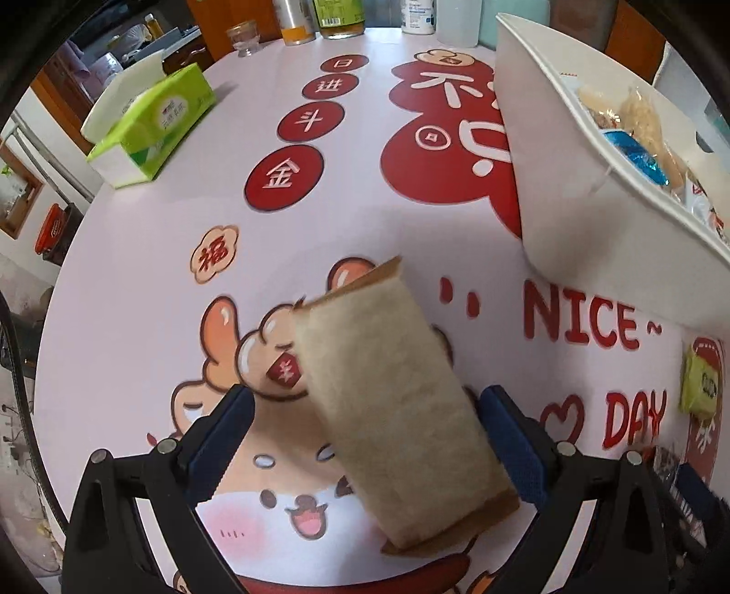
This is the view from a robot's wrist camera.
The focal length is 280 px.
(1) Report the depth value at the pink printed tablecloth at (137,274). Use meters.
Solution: 0.157 m
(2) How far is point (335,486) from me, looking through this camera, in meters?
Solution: 0.106 m
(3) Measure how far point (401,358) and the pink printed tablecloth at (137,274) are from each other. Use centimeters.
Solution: 19.3 cm
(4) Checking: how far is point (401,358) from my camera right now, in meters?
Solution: 0.109 m
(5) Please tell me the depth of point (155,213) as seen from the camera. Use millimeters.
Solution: 175 mm
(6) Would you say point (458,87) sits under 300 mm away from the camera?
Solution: yes
